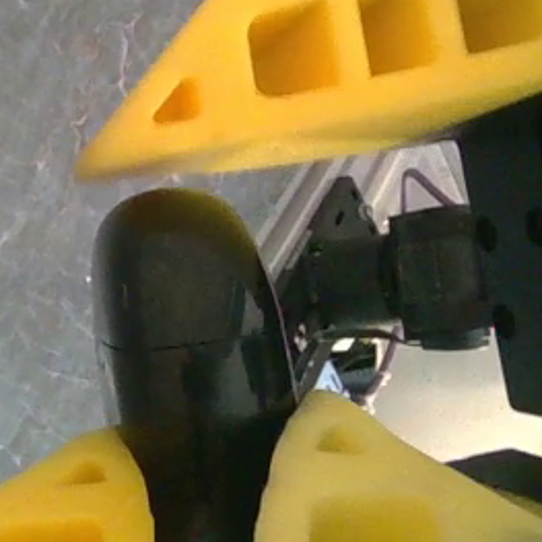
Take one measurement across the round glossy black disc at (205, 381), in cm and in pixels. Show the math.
True span: about 1.9 cm
Edge pixels: (117, 404), (288, 360)
Span in pixels = sqrt((288 - 117)^2 + (404 - 360)^2) = 177 px
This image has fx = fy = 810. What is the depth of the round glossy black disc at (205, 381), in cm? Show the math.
Depth = focal length * true span / span in pixels = 810 * 1.9 / 177 = 8.7 cm
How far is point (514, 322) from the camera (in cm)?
14.5
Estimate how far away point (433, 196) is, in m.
0.770
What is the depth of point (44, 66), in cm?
42.3
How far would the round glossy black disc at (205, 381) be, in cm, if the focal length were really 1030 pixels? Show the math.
Depth = focal length * true span / span in pixels = 1030 * 1.9 / 177 = 11.1 cm
